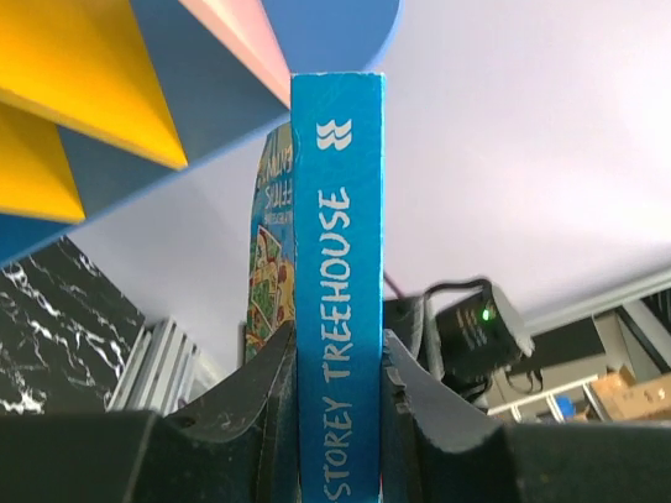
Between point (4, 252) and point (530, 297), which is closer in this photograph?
point (4, 252)

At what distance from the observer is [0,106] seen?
0.476m

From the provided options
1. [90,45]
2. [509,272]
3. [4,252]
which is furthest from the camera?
[509,272]

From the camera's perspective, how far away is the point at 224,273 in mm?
780

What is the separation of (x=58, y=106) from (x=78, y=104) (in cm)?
2.4

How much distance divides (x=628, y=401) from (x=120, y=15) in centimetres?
411.5

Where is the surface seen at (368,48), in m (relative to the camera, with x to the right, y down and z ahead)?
(0.031, -0.188, 0.453)

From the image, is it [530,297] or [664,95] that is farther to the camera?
[530,297]

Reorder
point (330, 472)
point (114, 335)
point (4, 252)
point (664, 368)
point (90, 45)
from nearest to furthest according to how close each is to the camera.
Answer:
point (330, 472) → point (90, 45) → point (4, 252) → point (114, 335) → point (664, 368)

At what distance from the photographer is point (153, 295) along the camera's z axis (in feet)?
2.620

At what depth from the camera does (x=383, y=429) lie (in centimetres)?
11.3

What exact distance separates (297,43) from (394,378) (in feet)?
1.438

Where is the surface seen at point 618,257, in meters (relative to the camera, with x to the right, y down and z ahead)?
(0.481, 0.010, 0.801)

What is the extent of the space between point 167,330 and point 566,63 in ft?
2.348

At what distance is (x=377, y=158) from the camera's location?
102 mm

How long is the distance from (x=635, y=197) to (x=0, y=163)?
0.822m

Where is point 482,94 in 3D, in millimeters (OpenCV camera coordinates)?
(193, -205, 632)

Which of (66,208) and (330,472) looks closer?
(330,472)

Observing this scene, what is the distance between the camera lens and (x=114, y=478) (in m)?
0.033

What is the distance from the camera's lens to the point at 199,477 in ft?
0.158

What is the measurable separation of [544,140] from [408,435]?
2.253 feet

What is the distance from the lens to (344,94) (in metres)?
0.100

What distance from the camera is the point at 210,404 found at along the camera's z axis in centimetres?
8.1
